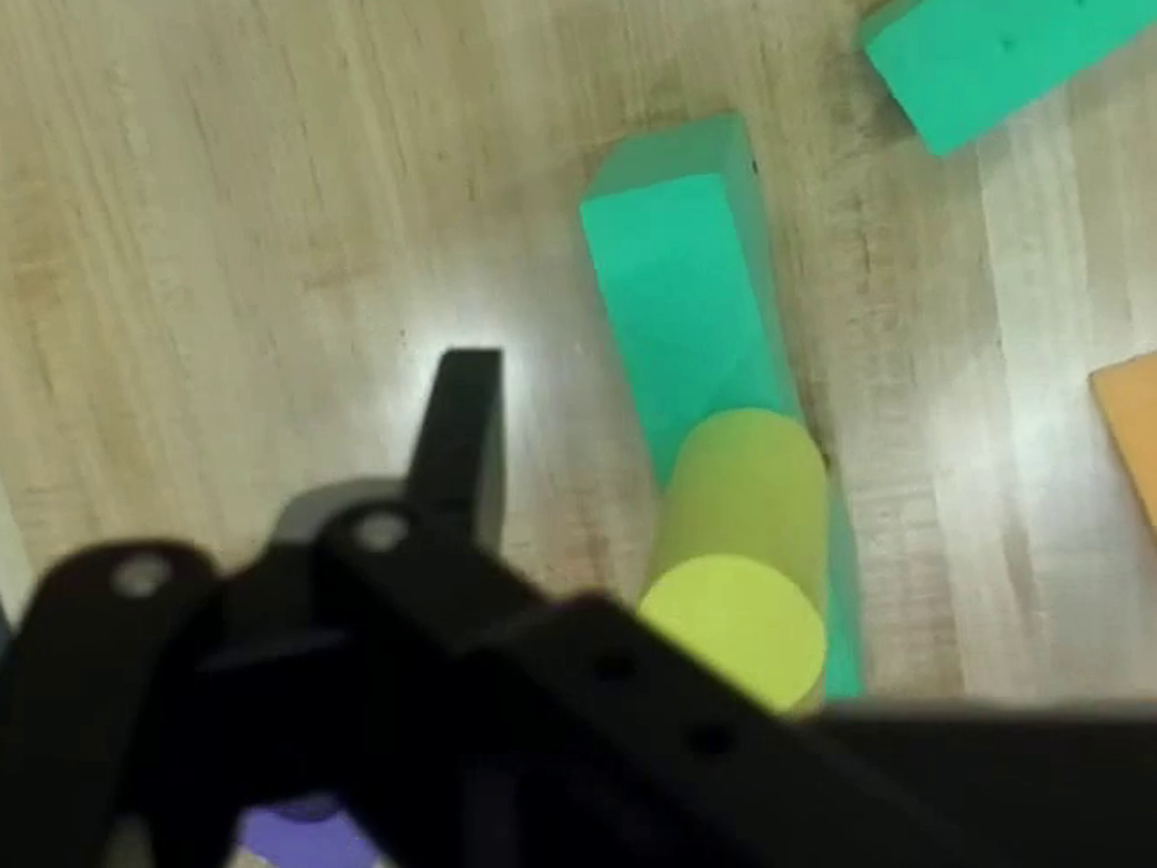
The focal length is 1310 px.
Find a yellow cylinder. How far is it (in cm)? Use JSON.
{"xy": [737, 573], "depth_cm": 25.5}
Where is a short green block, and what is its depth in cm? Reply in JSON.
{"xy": [1045, 2], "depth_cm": 32.4}
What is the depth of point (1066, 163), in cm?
37.2
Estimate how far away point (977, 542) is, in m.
0.41
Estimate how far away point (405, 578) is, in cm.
10.7
